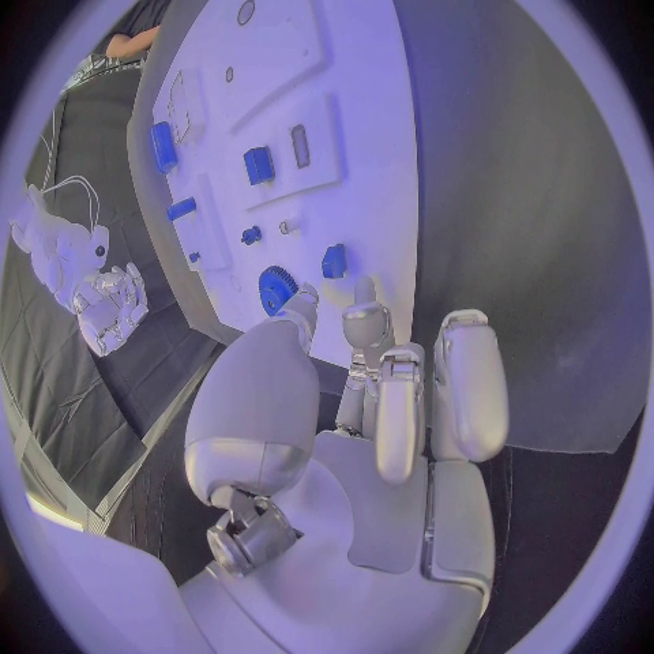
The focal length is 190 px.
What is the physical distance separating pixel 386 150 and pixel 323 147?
0.04 meters

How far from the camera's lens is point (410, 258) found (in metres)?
0.12

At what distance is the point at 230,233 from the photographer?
0.20 m

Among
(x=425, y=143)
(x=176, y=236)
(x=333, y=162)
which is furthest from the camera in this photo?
(x=176, y=236)

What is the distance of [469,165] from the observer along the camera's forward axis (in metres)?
0.07

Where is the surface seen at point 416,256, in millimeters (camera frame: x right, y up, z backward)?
(59, 40, -116)

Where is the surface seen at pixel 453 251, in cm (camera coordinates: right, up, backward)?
(8.2, 4.2, -10.5)

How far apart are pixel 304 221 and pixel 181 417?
1.14 meters

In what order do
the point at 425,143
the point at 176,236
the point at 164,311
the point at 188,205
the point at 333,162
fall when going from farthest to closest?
1. the point at 164,311
2. the point at 176,236
3. the point at 188,205
4. the point at 333,162
5. the point at 425,143

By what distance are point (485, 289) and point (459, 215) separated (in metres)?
0.05

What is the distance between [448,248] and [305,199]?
0.364 feet

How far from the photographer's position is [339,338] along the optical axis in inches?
7.59

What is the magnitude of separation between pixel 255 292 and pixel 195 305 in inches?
13.11

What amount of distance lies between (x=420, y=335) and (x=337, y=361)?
97mm

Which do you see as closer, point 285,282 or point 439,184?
point 439,184

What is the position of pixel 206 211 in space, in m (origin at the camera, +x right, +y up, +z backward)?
(-0.156, 0.117, -0.184)

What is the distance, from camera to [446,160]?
0.08 metres

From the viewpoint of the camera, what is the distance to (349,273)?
0.15m

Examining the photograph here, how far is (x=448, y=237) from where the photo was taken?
0.338 feet

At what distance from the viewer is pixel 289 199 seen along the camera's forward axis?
0.14 m

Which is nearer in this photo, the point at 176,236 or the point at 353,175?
the point at 353,175

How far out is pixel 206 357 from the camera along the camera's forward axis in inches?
48.02

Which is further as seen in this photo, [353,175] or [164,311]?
[164,311]
